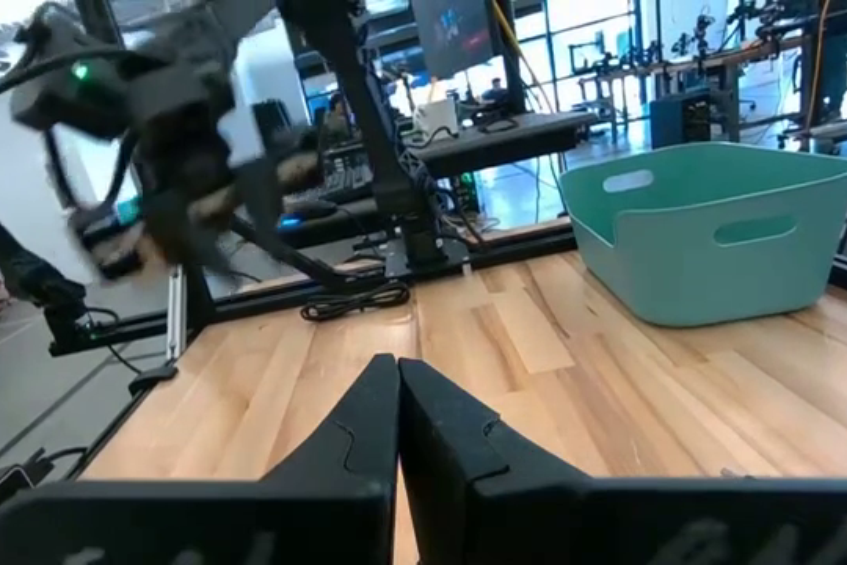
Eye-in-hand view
> Is the gap between the fingertips and the teal bin at column 709, row 220 smaller than 7 in?
no
